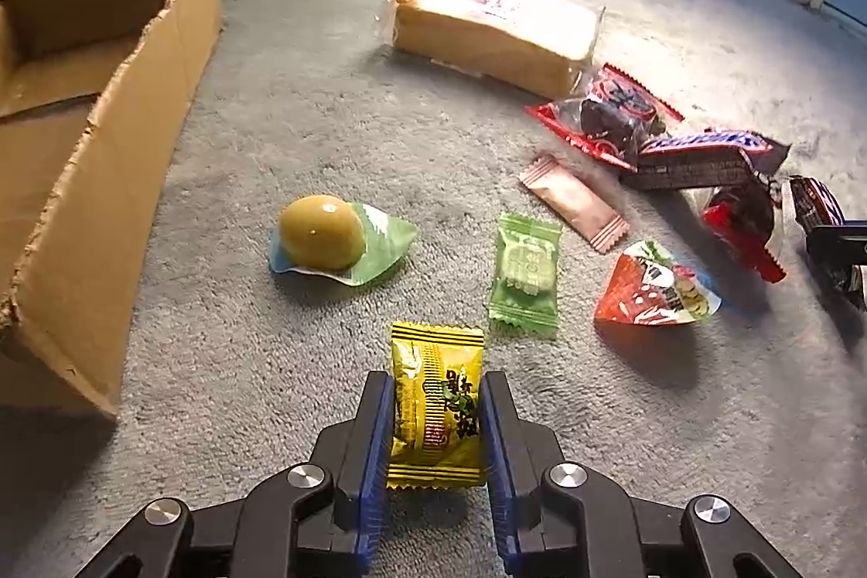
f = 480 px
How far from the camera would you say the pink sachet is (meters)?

Approximately 0.192 m.

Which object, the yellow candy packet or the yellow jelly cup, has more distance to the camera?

The yellow jelly cup.

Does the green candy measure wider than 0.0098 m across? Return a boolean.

True

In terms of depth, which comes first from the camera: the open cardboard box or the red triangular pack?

The open cardboard box.

